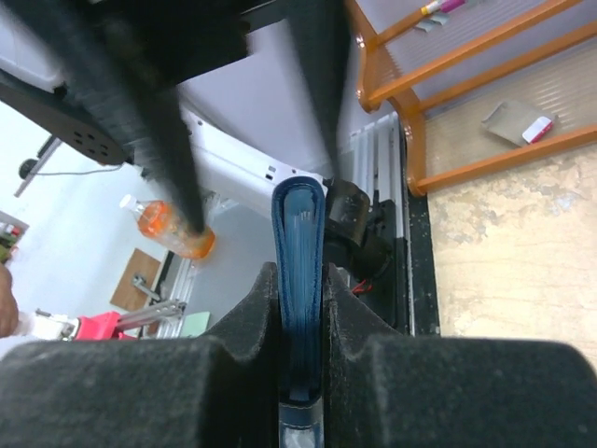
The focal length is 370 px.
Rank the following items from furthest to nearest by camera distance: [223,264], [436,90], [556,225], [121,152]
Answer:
[223,264], [436,90], [556,225], [121,152]

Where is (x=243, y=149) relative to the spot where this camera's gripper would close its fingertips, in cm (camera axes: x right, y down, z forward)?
(-6.2, -9.8, 23.1)

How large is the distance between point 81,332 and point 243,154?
0.756 m

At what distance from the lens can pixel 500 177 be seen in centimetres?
45.5

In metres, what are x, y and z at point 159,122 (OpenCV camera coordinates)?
(-0.056, -0.041, 0.139)

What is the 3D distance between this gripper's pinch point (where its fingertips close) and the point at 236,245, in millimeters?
648

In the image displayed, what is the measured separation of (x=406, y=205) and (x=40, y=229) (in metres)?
2.503

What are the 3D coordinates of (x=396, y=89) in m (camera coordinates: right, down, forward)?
(0.108, -0.164, 0.427)

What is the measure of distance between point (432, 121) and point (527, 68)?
14.3 centimetres

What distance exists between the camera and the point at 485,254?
41.9 cm

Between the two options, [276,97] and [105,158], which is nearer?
[105,158]

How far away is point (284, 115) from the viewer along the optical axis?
26.82 inches

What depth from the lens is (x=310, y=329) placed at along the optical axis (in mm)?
108

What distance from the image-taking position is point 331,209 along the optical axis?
40.5cm

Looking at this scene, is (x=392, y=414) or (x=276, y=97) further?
(x=276, y=97)

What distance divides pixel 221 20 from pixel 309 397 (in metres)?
0.145

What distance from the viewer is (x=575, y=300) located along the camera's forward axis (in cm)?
33.9

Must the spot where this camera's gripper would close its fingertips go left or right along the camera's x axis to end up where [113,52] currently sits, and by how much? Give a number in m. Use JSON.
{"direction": "left", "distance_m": 0.064}

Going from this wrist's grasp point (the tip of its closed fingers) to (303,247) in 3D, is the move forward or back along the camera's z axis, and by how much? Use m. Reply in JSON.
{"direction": "back", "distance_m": 0.022}

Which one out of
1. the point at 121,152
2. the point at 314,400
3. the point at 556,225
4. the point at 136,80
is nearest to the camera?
the point at 314,400

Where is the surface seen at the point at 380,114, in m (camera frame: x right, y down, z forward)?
(0.137, -0.207, 0.662)

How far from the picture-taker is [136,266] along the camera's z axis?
268.1 cm

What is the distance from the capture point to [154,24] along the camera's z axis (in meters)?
0.141

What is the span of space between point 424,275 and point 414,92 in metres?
0.302

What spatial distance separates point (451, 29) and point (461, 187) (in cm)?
19.5

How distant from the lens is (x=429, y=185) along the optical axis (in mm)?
501

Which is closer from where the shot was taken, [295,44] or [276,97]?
[295,44]
